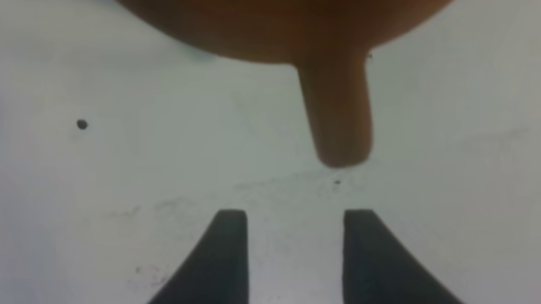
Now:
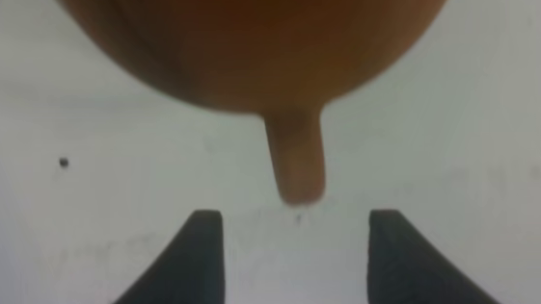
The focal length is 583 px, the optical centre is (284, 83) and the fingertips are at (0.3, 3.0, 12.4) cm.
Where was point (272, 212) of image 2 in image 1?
[307, 177]
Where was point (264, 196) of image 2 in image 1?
[300, 159]
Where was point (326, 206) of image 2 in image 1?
[369, 171]
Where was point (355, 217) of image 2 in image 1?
[403, 185]
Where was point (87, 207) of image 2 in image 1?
[108, 171]
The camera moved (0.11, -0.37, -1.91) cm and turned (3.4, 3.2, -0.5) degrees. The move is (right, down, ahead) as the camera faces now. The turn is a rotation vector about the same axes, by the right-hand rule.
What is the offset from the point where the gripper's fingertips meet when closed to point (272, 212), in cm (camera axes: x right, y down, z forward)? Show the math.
Match in image 1: (307, 177)
Lens distortion: small
Corrected for the turn = (307, 177) rotated by (-3.4, -3.2, 0.5) degrees = (274, 213)
Shift in x = 274 - 272 = 2 px, too small to triangulate
Depth ≈ 21.0 cm
Right of the camera = (x - centre x) * depth / focal length = (272 - 284) * 21.0 / 583 = -0.4 cm
Down from the camera = (y - centre y) * depth / focal length = (212 - 83) * 21.0 / 583 = 4.6 cm
Offset = (right, down, depth) - fingertips = (-0.4, 4.6, 21.0) - (0.3, 3.0, 12.4) = (-0.7, 1.6, 8.6) cm
Between the fingers? no
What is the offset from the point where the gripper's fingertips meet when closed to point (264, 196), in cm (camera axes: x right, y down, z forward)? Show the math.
Match in image 1: (300, 159)
Lens distortion: small
Corrected for the turn = (300, 159) rotated by (-3.4, -3.2, 0.5) degrees = (267, 195)
Shift in x = 267 - 264 = 3 px, too small to triangulate
Depth ≈ 20.7 cm
Right of the camera = (x - centre x) * depth / focal length = (264 - 284) * 20.7 / 583 = -0.7 cm
Down from the camera = (y - centre y) * depth / focal length = (196 - 83) * 20.7 / 583 = 4.0 cm
Offset = (right, down, depth) - fingertips = (-0.7, 4.0, 20.7) - (0.3, 3.0, 12.4) = (-1.0, 1.0, 8.3) cm
Between the fingers? no
